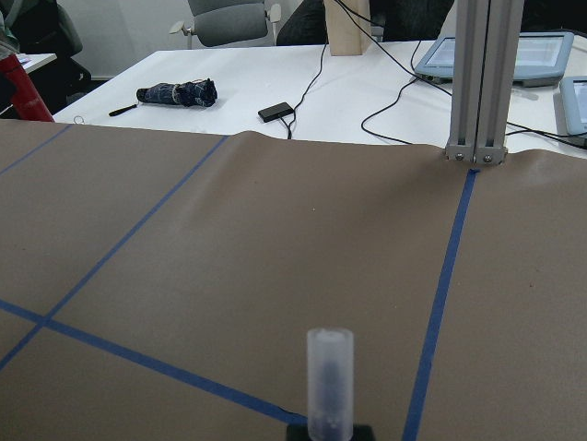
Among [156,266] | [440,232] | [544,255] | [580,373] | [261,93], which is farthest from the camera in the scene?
[261,93]

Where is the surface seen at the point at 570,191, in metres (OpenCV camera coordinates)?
(0.309, -0.032, 0.473)

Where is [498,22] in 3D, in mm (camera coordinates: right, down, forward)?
(207, -200, 427)

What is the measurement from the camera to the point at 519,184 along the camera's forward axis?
496 mm

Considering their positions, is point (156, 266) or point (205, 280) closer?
point (205, 280)

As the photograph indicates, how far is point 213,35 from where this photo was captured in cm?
239.6

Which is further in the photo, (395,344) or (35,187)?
(35,187)

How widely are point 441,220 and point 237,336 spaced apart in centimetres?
25.6

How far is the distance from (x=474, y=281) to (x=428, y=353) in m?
0.09

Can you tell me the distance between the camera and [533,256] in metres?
0.42

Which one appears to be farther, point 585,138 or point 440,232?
point 585,138

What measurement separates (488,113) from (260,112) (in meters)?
0.60

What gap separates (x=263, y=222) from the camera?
535mm

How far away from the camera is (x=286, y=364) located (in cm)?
37.8

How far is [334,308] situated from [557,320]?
0.19m

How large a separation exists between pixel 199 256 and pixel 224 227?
53mm

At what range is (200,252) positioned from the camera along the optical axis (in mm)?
515

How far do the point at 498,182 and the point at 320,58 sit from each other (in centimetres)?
82.9

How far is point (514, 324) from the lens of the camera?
0.37 metres

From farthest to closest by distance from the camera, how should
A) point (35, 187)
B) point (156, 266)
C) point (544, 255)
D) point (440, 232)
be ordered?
point (35, 187) > point (156, 266) > point (440, 232) > point (544, 255)

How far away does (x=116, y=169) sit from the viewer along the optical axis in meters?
0.71

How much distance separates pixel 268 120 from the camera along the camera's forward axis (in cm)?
97.1

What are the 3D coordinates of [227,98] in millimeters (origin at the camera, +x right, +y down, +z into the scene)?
(-175, -322, 1120)
